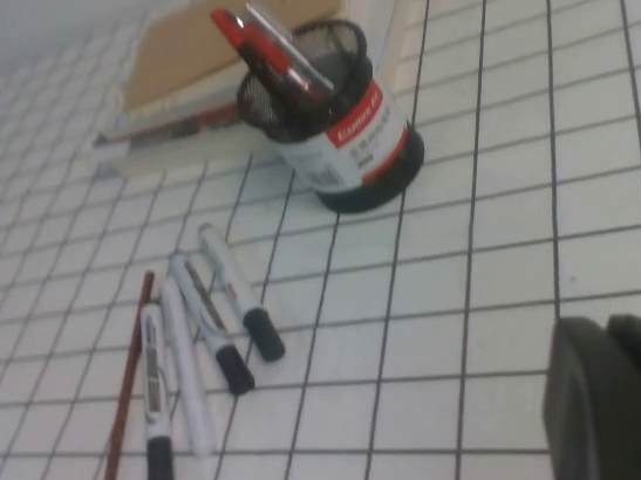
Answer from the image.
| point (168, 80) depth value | 57.7 cm |
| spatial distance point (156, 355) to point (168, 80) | 23.2 cm |
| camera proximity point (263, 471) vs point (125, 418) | point (263, 471) |
